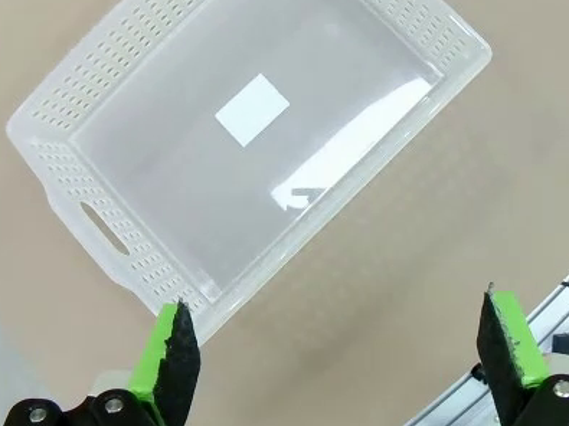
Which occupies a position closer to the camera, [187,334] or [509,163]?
[187,334]

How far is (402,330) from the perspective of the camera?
1.290 feet

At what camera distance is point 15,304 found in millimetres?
458

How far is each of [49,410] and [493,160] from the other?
0.349 metres

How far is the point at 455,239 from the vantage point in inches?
14.88

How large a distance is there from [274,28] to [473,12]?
15.4cm

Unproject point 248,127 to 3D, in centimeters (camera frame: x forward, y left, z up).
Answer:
(39.7, 2.8, 6.5)

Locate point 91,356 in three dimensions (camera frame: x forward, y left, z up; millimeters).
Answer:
(447, 178, -133)

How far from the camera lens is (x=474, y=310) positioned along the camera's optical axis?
0.381 meters

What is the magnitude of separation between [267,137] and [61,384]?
31.1 centimetres

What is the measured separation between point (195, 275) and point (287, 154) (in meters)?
0.123

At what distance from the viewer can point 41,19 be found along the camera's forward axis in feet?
1.381

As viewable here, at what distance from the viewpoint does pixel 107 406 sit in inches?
3.77

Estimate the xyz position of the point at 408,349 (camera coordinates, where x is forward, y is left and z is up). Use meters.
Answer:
(0.394, -0.096, -0.108)

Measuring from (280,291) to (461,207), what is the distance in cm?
15.4

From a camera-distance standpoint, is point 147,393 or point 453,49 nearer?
point 147,393

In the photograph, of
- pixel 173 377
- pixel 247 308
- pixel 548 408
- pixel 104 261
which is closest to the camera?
pixel 548 408

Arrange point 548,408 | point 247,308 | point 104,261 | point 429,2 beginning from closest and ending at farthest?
point 548,408, point 429,2, point 104,261, point 247,308

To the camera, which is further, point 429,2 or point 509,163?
point 509,163

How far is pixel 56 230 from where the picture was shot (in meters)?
0.439

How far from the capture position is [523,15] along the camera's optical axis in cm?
34.9

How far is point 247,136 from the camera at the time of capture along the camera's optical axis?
39.8cm

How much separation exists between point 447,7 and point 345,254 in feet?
0.638
